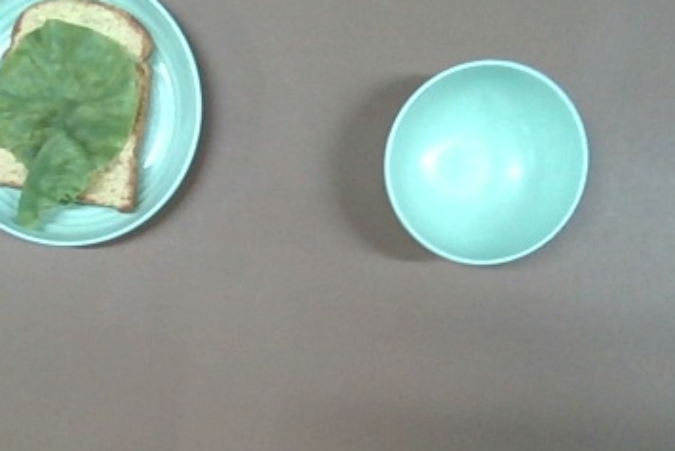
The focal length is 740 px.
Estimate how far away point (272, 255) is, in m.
0.562
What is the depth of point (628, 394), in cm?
56.3
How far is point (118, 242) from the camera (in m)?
0.567
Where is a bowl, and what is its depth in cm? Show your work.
Location: (485, 164)
Opposite edges: (486, 61), (486, 263)
Size in pixels = 263 - 61 = 202 px
Real size ≈ 13.5 cm
Distance = focal length × real size / size in pixels = 740 × 13.5 / 202 = 49.5 cm
